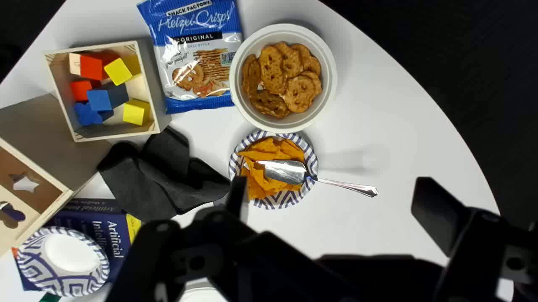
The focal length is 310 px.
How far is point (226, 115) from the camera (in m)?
0.513
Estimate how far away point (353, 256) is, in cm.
61.0
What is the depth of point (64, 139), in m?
0.458
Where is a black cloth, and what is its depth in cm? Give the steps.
Pixel: (161, 183)
Endpoints: (148, 139), (179, 213)
Size in pixels = √((179 - 148)² + (213 - 139)²) = 80 px
Actual size ≈ 14.0 cm
Depth = focal length × actual size / size in pixels = 310 × 14.0 / 80 = 54.2 cm
